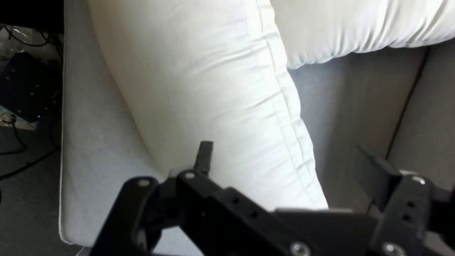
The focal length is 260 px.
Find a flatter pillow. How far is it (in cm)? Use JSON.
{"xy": [194, 54], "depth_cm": 23.1}
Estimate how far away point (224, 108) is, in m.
0.24
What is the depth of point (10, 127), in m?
0.90
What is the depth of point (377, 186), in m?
0.13
